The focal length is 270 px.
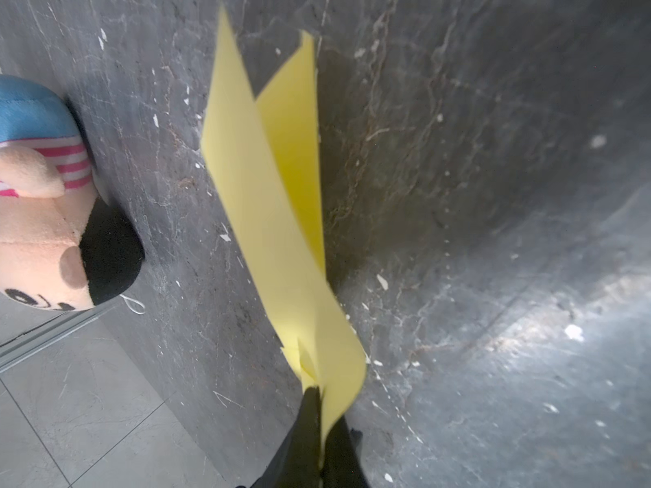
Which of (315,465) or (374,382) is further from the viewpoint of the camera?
(374,382)

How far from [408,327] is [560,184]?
72 mm

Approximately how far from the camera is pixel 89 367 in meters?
0.62

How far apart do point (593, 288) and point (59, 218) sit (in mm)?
303

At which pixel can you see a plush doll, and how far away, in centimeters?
(29, 212), 19.6 centimeters

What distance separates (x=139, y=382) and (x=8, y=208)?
592 mm

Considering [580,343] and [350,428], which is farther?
[350,428]

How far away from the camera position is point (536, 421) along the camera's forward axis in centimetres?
10.3

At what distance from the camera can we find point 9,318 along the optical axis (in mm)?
533

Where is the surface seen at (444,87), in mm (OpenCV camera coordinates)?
(33, -41, 77)

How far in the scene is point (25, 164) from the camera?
176 millimetres

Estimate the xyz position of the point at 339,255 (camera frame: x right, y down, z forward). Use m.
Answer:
(0.006, 0.005, 0.125)

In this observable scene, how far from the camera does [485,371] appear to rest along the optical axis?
10.6cm

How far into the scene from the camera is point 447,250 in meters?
0.10

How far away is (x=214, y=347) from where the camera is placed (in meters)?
0.26

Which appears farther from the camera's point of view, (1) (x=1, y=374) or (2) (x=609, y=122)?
(1) (x=1, y=374)

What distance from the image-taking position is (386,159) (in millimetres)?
95

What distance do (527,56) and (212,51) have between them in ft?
0.38
